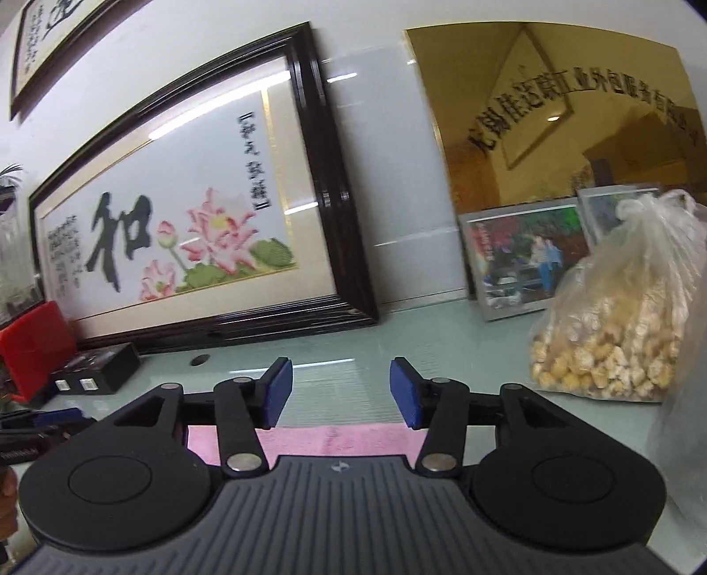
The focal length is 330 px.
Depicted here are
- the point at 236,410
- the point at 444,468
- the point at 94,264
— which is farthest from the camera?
the point at 94,264

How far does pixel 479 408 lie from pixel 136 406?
9.5 centimetres

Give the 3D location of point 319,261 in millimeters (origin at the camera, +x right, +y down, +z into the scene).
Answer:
(-36, -42, 463)

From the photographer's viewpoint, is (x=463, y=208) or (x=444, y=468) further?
(x=463, y=208)

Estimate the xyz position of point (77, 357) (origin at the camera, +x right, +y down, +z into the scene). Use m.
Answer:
(-0.513, 0.126, 0.467)

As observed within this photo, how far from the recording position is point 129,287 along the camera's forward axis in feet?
1.889

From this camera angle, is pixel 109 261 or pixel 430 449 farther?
pixel 109 261

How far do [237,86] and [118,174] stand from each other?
31.8 centimetres

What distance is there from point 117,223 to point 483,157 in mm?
670

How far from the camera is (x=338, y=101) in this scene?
1.417ft

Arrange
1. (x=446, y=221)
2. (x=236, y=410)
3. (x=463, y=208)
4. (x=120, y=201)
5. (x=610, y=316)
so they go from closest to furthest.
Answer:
(x=236, y=410) < (x=610, y=316) < (x=463, y=208) < (x=446, y=221) < (x=120, y=201)

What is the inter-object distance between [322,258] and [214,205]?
0.200 meters

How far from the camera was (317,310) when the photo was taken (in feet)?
1.412

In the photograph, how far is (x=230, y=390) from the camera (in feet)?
0.288

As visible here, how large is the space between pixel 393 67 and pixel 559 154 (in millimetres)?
268

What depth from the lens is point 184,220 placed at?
0.507 m

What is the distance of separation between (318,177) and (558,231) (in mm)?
308

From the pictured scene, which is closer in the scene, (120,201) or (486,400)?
(486,400)

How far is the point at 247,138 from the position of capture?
450mm

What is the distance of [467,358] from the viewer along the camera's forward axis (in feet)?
0.932

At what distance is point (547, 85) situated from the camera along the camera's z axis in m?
0.326

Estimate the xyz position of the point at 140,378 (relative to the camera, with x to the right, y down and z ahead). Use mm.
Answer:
(-314, 134, 423)

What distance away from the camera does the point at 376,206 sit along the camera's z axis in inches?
18.83
